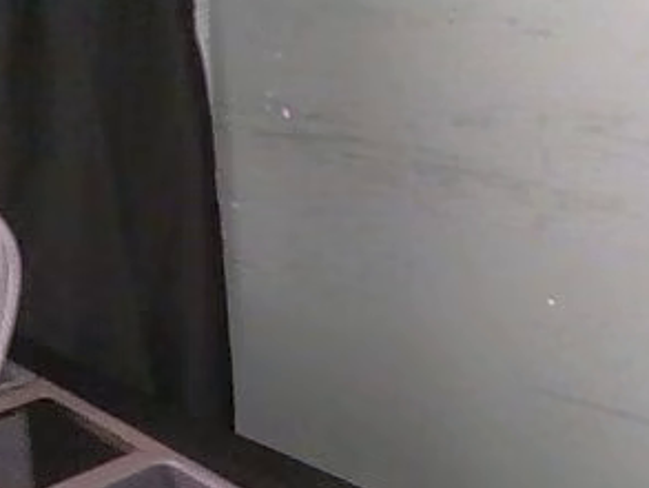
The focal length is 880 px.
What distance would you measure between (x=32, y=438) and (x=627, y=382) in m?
0.560

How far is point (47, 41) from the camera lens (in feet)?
3.039

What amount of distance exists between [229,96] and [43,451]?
709mm

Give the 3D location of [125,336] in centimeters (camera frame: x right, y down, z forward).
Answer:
(-23.2, 10.8, 103.6)

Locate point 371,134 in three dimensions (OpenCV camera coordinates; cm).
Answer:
(4.7, -10.8, 86.6)

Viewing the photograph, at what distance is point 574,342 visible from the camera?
767 millimetres

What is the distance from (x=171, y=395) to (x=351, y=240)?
319 millimetres

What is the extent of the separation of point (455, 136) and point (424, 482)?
1.231 feet

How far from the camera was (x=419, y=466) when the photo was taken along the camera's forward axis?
92.2 centimetres

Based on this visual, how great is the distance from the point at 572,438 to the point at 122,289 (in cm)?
53.0

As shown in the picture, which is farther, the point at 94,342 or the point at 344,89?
the point at 94,342

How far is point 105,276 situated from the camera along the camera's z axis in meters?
1.010

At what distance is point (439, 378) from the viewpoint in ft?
2.880

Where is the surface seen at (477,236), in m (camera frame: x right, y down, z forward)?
(0.143, -0.007, 0.811)

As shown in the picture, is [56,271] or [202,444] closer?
[202,444]

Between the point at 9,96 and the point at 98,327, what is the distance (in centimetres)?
27.5

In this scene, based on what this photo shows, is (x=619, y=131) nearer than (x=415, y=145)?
Yes

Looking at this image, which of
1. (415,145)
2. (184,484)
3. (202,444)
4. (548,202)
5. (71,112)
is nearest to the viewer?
(184,484)

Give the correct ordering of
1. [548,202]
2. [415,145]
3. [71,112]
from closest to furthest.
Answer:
[548,202] → [415,145] → [71,112]

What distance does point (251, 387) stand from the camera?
3.521ft

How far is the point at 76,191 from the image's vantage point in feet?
3.192

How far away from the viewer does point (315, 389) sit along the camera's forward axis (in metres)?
1.001

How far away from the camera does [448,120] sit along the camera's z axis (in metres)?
0.805
